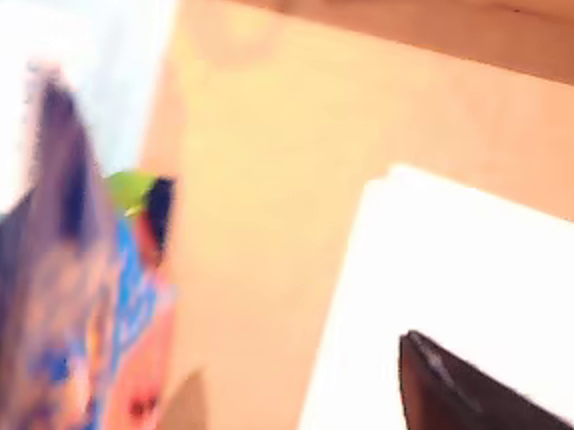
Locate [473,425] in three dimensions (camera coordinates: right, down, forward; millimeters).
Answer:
(21, 24, 109)

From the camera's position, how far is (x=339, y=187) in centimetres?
22.7

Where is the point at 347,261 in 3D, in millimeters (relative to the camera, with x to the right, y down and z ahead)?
(15, 11, 228)

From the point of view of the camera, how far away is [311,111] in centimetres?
22.5

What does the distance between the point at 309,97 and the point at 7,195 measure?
0.077m

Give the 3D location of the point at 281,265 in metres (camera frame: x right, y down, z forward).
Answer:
(-0.002, 0.012, 0.224)

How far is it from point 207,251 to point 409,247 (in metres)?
0.051

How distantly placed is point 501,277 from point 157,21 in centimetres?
10.8

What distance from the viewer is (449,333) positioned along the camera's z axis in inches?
9.29

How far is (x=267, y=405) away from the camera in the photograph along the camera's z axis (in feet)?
0.735

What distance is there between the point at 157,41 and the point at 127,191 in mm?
37

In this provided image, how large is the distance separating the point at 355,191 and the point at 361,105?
0.071 feet

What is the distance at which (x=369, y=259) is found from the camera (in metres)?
0.229

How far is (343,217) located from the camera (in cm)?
22.8

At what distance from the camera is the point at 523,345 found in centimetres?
24.3

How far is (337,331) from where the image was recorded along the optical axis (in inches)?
8.97

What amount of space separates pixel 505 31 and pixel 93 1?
0.347 feet

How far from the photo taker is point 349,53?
0.227 m
